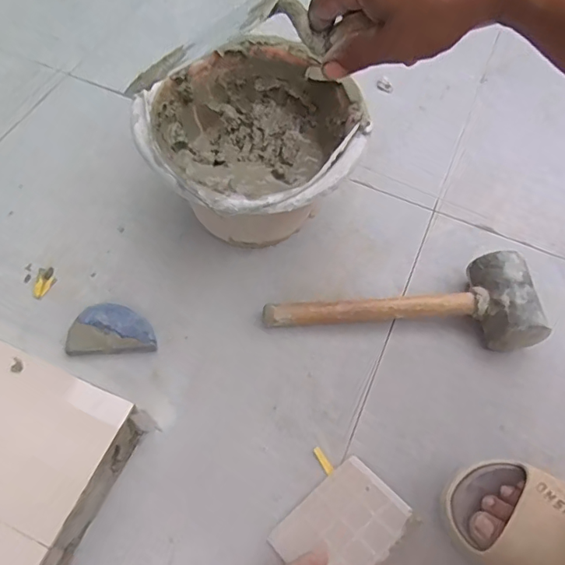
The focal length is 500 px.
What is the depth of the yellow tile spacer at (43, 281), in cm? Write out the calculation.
Edge pixels: (50, 267), (37, 299)
Real span ≈ 4.1 cm
Apparent span = sqrt((50 - 37)^2 + (299 - 267)^2) = 35 px
Depth = focal length * real span / apparent span = 500 * 4.1 / 35 = 58.6 cm
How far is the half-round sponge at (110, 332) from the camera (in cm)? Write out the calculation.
Edge pixels: (65, 340), (156, 336)
Real span ≈ 10.2 cm
Apparent span = sqrt((156 - 65)^2 + (340 - 336)^2) = 91 px
Depth = focal length * real span / apparent span = 500 * 10.2 / 91 = 56.0 cm
